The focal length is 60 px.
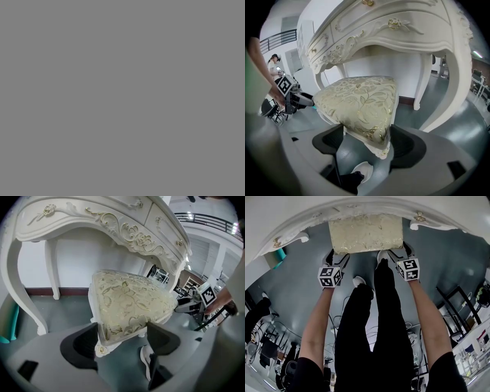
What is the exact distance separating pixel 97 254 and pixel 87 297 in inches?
18.37

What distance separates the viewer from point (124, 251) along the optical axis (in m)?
0.51

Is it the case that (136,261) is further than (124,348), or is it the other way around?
(136,261)

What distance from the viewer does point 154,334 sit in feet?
0.20

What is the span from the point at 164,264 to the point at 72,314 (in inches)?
29.45

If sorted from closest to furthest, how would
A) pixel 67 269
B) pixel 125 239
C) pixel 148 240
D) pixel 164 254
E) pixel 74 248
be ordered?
pixel 125 239 → pixel 148 240 → pixel 164 254 → pixel 74 248 → pixel 67 269

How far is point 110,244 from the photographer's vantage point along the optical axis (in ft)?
1.39

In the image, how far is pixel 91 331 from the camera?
0.06 meters

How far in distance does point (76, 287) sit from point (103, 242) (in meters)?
0.50

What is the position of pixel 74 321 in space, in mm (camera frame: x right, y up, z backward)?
(-390, -217, -403)

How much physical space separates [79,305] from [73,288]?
0.611 ft

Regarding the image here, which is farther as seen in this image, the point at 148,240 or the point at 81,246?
the point at 81,246

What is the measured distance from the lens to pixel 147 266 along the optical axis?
626 millimetres

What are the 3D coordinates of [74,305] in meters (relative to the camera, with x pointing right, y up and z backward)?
(-0.464, -0.110, -0.510)

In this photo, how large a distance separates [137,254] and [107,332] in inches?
25.45

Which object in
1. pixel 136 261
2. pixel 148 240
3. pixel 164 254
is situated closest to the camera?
pixel 148 240

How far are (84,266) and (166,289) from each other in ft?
2.39

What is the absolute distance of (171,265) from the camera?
0.831 feet

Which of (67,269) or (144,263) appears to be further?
(144,263)

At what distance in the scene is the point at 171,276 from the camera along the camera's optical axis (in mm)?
406

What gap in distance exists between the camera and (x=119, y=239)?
135 mm

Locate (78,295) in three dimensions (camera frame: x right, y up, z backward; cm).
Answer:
(-49.0, -1.3, -61.2)

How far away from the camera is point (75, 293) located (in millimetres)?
582
